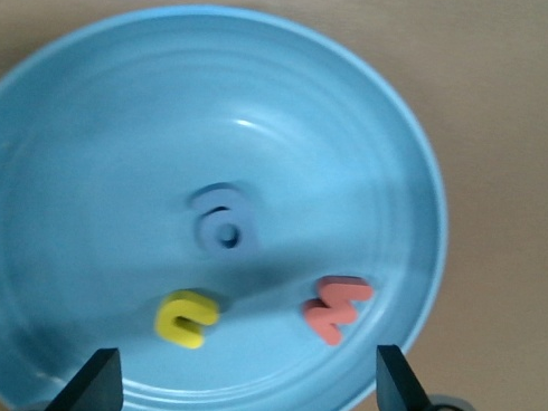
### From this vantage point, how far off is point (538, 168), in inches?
approximately 8.2 in

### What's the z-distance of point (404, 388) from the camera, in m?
approximately 0.120 m

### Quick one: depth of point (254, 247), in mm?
approximately 184 mm

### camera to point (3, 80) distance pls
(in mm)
approximately 134 mm

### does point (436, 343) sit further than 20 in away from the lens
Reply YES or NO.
NO

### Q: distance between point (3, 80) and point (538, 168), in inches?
approximately 9.0 in

